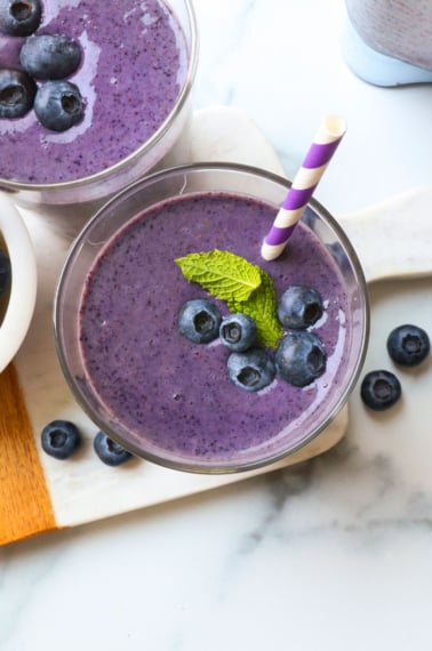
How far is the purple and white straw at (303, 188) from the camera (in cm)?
38.7
